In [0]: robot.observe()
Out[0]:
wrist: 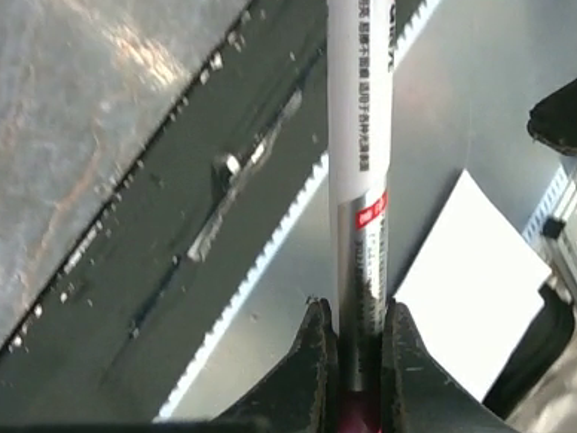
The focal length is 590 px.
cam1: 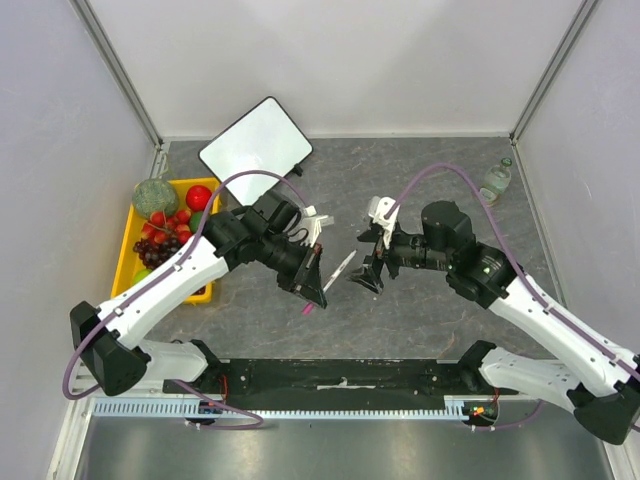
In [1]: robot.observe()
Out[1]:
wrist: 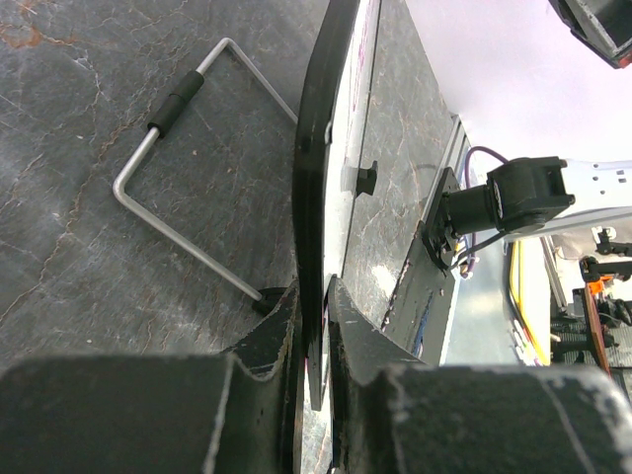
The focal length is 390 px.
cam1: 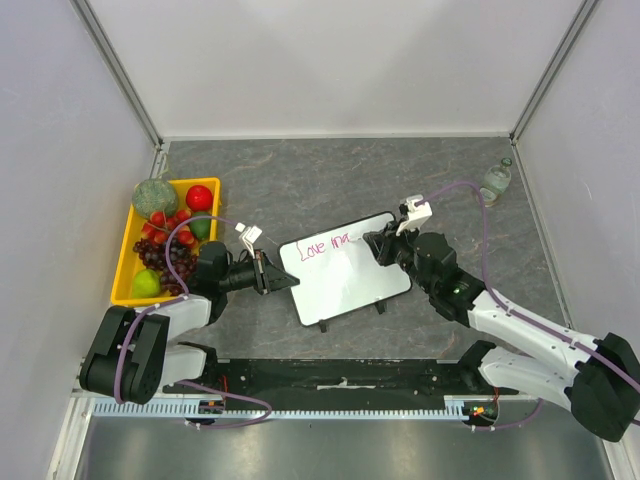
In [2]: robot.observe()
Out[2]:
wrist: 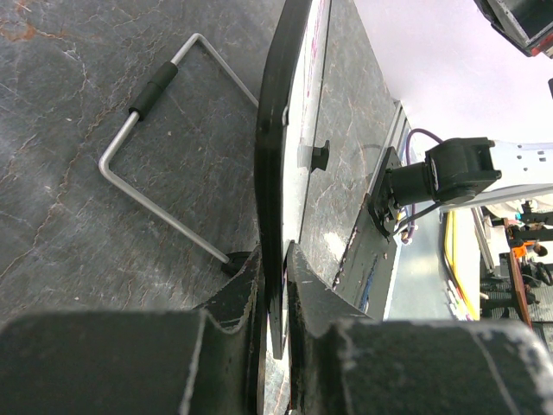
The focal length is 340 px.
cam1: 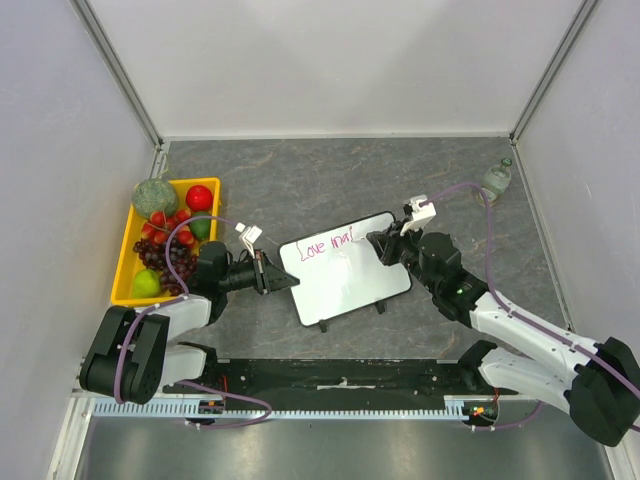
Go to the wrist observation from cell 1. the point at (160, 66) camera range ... 22.1 centimetres
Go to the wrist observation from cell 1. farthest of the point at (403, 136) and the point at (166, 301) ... The point at (403, 136)
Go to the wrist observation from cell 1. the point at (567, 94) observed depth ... 67.8 centimetres
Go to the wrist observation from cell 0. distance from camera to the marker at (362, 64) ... 8.7 centimetres
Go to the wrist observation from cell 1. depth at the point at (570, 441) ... 3.1 centimetres
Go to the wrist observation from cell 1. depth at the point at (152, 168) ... 20.4 centimetres
